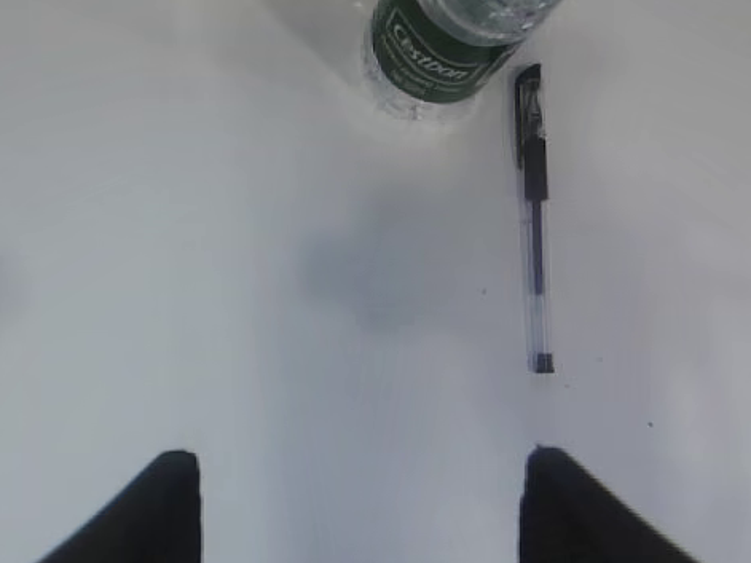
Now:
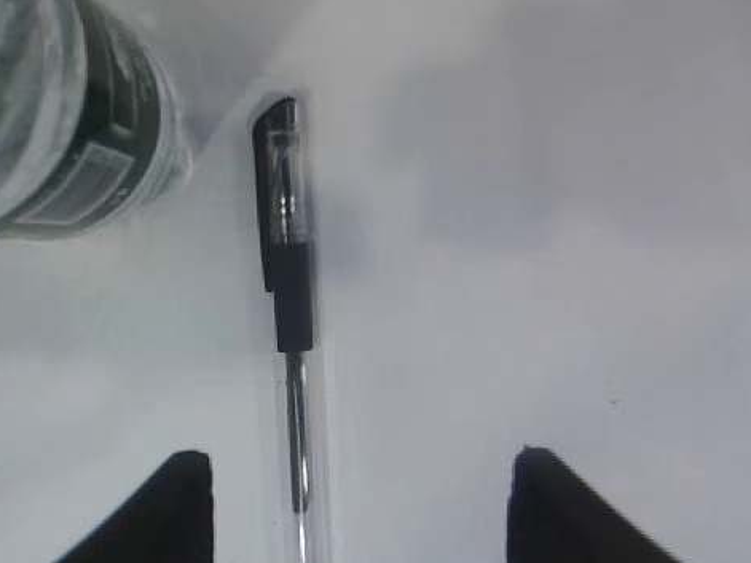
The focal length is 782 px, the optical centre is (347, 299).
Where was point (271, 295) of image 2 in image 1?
[521, 171]
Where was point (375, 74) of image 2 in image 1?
[575, 62]
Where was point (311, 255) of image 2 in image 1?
[543, 151]
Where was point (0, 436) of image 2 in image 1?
[367, 236]
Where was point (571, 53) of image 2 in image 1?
[668, 65]
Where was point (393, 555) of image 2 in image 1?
[588, 326]
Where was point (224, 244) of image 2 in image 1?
[496, 140]
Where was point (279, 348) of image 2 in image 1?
[526, 199]
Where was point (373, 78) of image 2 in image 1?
[574, 64]
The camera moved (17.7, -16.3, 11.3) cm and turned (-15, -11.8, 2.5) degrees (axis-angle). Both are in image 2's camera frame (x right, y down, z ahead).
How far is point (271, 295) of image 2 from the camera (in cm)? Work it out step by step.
Match in image 1: (521, 171)
Lens distortion: small
Without the rotation = (521, 171) rotated by (15, 11.8, -2.5) degrees = (714, -87)
Parallax in x = 714 - 271 = 443 px
Pixels from centre = 714 - 347 = 367 px
Depth = (focal length * move right - pixels from centre * move ahead) / parallax = (782 * 17.7 - 367 * 11.3) / 443 = (13841.4 - 4147.1) / 443 = 9694.3 / 443 = 21.9 cm
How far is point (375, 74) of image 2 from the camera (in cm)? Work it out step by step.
Match in image 1: (575, 62)
Lens distortion: small
Without the rotation = (575, 62) rotated by (15, 11.8, -2.5) degrees = (793, -242)
Parallax in x = 793 - 375 = 418 px
Pixels from centre = 793 - 347 = 446 px
Depth = (focal length * move right - pixels from centre * move ahead) / parallax = (782 * 17.7 - 446 * 11.3) / 418 = (13841.4 - 5039.8) / 418 = 8801.6 / 418 = 21.1 cm
